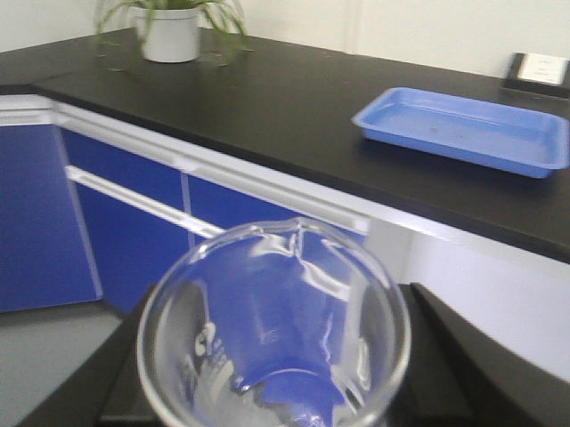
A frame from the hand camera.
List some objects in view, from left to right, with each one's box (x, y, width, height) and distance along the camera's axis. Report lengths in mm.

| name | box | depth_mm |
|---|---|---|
| green potted plant | [95, 0, 152, 63] | 1093 |
| white plant pot | [131, 6, 69, 57] | 1106 |
| blue plastic tray | [353, 88, 216, 90] | 787 |
| black box | [503, 52, 67, 47] | 1061 |

